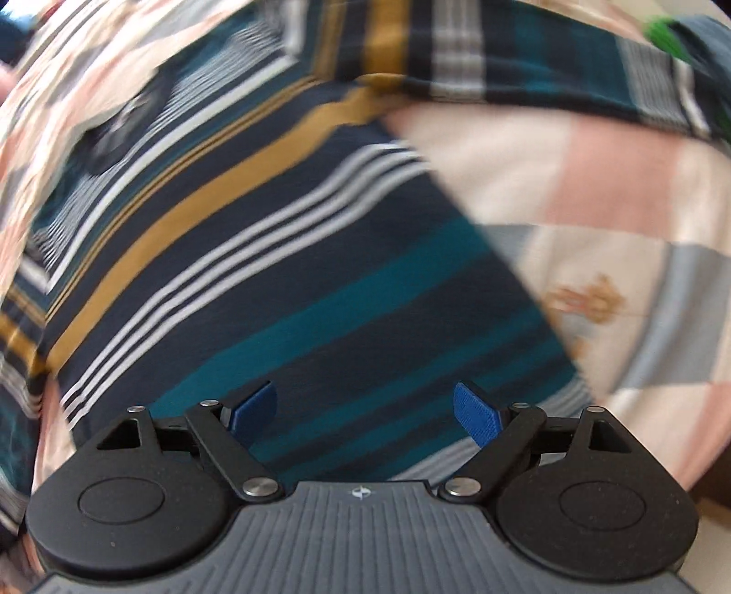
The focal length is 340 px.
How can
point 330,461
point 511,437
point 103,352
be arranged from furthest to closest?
1. point 103,352
2. point 330,461
3. point 511,437

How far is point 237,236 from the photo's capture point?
0.777ft

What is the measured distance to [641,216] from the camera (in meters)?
0.20

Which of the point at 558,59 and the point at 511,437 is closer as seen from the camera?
the point at 511,437

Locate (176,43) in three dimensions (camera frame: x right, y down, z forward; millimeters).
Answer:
(-251, -358, 302)

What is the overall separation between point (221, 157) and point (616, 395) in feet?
1.18

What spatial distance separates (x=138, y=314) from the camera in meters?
0.24

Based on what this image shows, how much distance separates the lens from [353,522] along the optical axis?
4.8 cm

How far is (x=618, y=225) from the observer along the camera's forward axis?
7.76 inches

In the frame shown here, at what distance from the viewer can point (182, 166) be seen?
256 mm

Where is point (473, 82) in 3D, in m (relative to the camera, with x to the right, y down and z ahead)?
(0.092, -0.187, 0.227)

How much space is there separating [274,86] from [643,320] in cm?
35.8

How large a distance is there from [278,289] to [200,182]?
0.12 meters

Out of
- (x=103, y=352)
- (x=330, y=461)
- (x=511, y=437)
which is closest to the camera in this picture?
(x=511, y=437)

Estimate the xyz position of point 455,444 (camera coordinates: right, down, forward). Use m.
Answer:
(0.060, 0.086, 0.201)

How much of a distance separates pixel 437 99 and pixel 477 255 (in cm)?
13.9

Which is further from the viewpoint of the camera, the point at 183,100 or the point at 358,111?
the point at 183,100

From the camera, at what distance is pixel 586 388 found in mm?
191

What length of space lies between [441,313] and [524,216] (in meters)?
0.09

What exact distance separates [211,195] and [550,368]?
27.9 cm

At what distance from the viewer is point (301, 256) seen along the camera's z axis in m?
0.23

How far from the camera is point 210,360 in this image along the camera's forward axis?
0.23 meters

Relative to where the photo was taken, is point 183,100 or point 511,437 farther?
point 183,100
